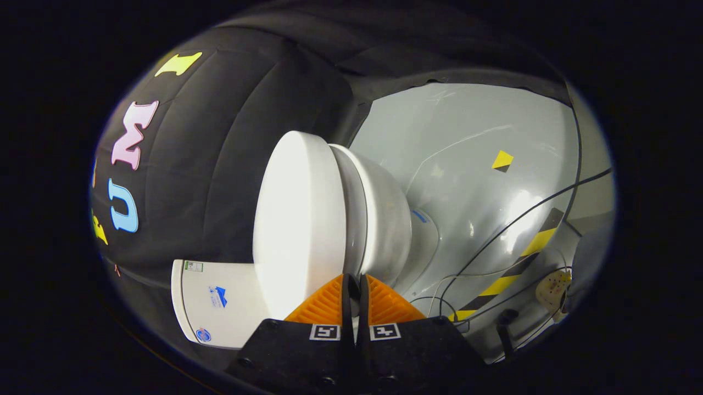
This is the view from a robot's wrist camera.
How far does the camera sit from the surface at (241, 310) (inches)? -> 11.6
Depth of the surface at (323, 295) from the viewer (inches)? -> 4.3
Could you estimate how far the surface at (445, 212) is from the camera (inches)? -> 17.0
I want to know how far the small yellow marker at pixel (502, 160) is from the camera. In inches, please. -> 12.4
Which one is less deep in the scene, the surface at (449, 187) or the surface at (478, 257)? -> surface at (478, 257)
